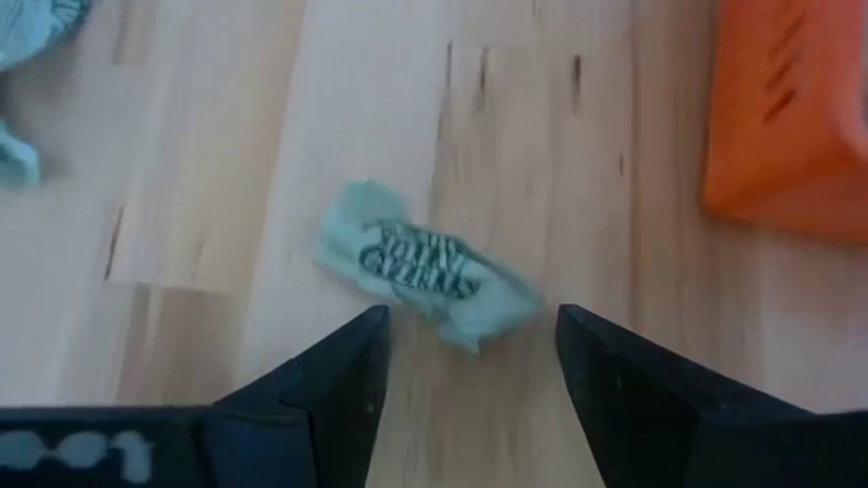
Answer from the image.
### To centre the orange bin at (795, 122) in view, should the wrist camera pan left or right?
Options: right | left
right

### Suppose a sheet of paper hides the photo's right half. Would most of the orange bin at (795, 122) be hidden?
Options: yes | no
yes

